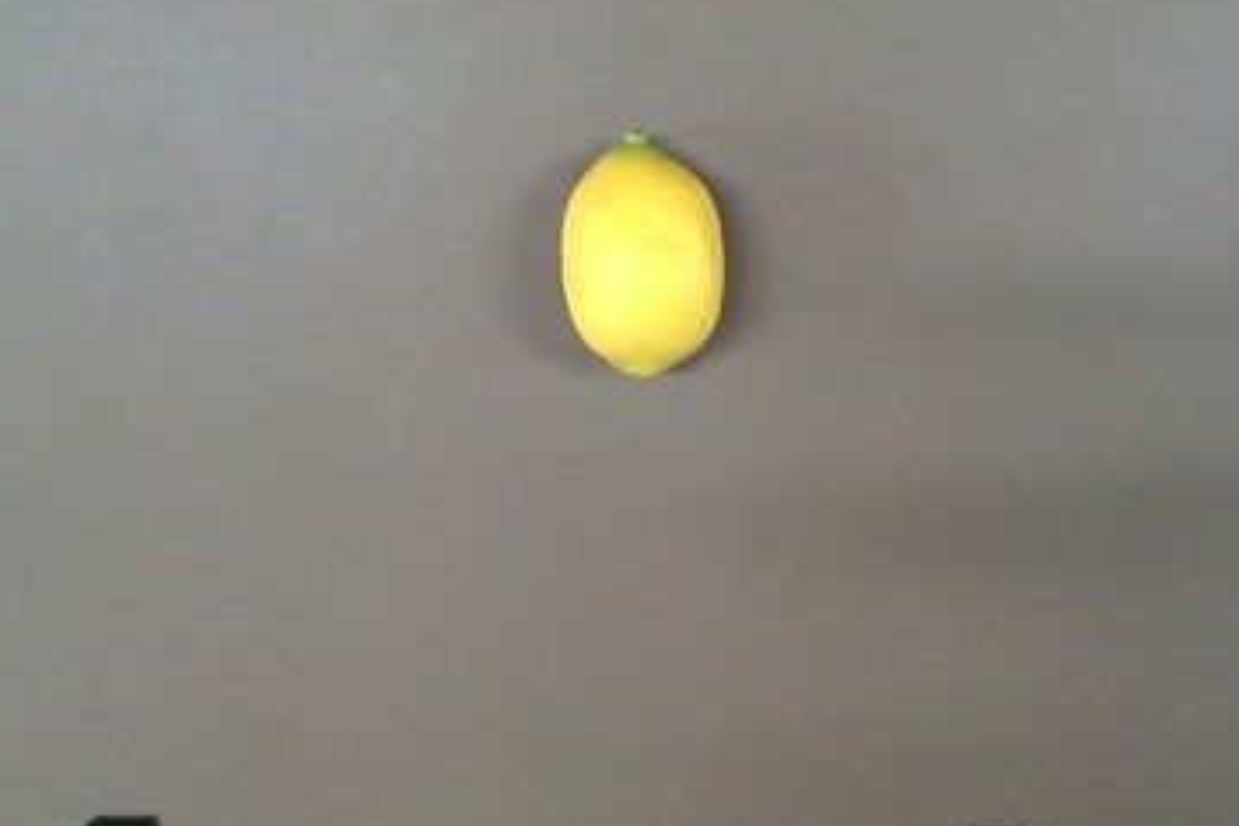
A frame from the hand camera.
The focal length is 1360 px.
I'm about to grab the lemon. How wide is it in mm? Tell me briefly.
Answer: The width across the lemon works out to 61 mm.
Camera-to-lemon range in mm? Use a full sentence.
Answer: The estimated depth of the lemon from the camera is 502 mm.
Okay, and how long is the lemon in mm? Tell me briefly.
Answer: In real life, the lemon is about 94 mm long.
